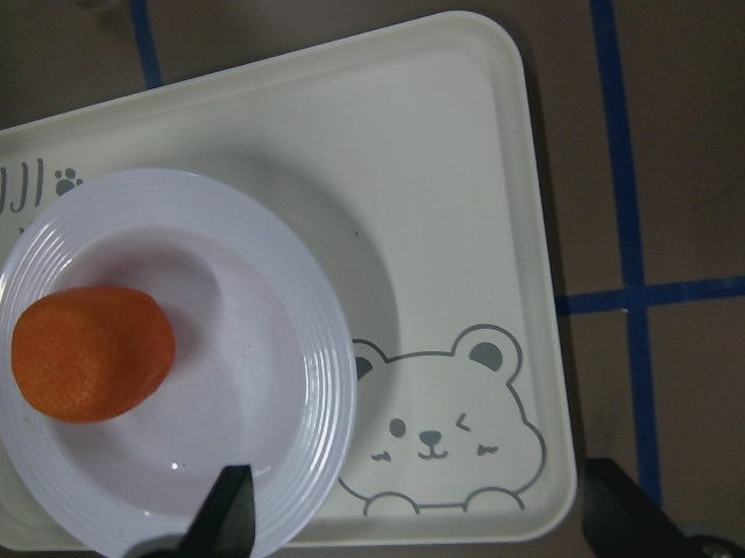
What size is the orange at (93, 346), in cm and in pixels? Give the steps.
Real size ≈ 6.5 cm
Edges: (93, 287), (93, 421)
Apparent size = 421 − 287 = 134 px
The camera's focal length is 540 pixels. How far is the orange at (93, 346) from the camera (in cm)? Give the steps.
Distance from the camera = focal length × real size ÷ apparent size = 540 × 6.5 ÷ 134 = 26.2 cm
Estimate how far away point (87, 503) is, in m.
0.326
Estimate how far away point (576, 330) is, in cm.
26.7
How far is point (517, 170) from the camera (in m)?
0.263
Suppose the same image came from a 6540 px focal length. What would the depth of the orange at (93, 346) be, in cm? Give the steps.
Distance from the camera = focal length × real size ÷ apparent size = 6540 × 6.5 ÷ 134 = 317.2 cm
